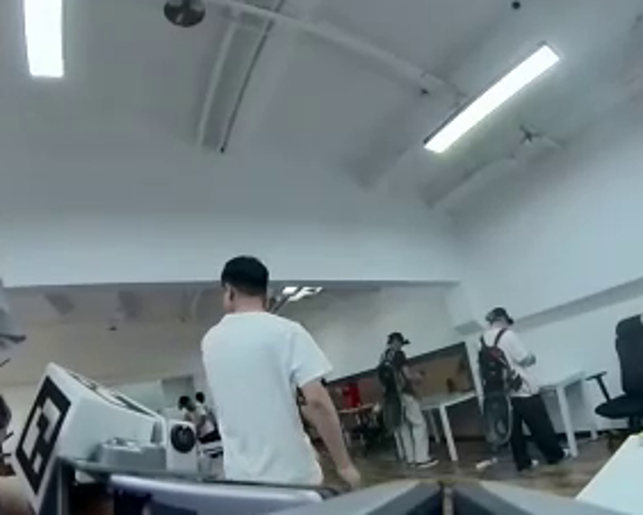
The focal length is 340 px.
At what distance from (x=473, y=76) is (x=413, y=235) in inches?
72.74

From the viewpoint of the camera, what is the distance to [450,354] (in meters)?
4.311

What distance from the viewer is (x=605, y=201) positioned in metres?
2.473

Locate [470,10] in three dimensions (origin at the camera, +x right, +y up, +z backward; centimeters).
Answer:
(90.2, 181.3, -207.8)

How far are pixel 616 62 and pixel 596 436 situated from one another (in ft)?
11.948

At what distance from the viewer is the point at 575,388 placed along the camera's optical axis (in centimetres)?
261.8

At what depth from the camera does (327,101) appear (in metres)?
3.011

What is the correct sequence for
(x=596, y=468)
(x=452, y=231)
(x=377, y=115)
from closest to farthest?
(x=596, y=468), (x=377, y=115), (x=452, y=231)

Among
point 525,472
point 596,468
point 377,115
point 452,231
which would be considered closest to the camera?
point 596,468

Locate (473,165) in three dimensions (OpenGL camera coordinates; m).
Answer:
(1.637, 1.098, -3.604)

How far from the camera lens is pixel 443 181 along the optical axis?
399.6cm

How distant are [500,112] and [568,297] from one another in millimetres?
1974

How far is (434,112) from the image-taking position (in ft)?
9.787

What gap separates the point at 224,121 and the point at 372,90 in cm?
128.1

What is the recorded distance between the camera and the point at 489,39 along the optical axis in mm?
2258

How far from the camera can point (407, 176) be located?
3953 mm

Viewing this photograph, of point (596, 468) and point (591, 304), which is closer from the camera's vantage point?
point (596, 468)

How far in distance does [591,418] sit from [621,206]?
217.4 centimetres

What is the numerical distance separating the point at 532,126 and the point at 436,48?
1.346 m

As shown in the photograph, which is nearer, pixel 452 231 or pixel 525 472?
pixel 525 472

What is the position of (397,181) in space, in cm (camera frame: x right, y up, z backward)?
(86.5, 92.3, -403.8)

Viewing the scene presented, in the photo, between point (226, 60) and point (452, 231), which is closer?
point (226, 60)

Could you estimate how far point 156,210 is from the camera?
9.524ft
